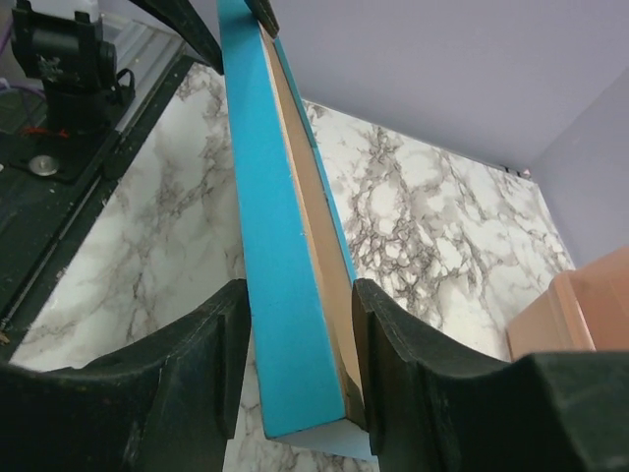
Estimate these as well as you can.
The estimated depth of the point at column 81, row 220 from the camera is 416 millimeters.
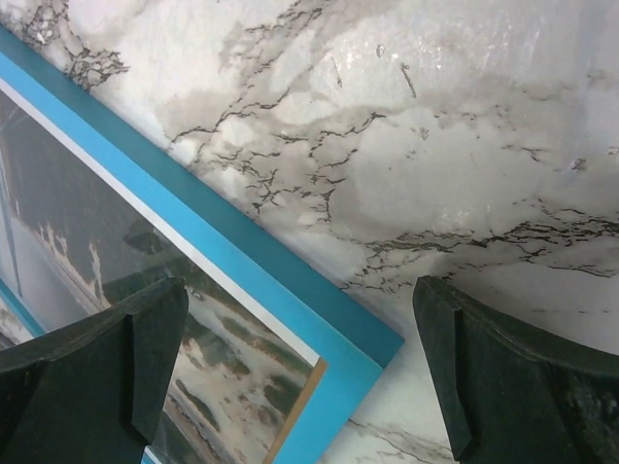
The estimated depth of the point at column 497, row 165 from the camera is 123 millimeters.
